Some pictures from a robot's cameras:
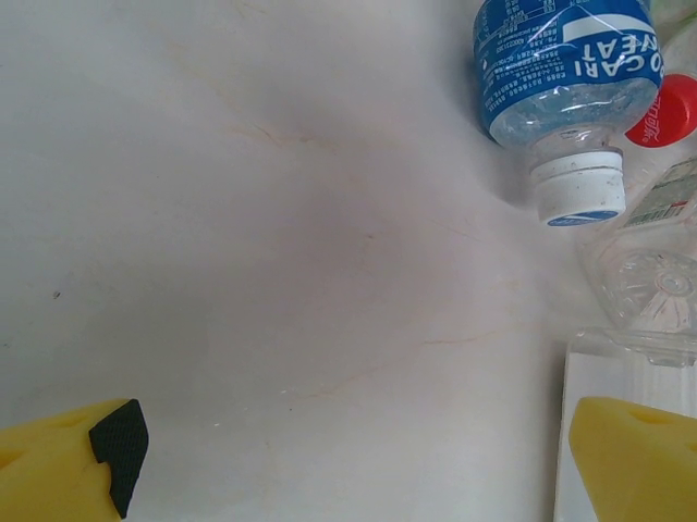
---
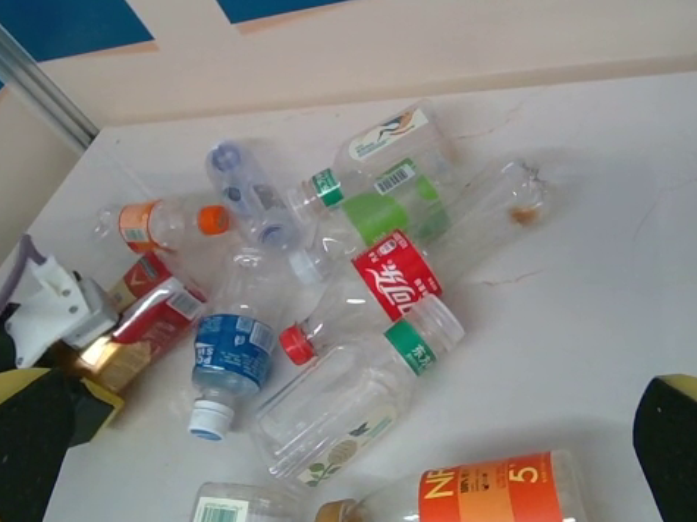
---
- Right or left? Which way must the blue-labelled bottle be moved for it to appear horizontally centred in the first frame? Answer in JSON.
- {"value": "left"}
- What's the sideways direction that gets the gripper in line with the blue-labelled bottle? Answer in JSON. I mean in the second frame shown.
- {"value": "left"}
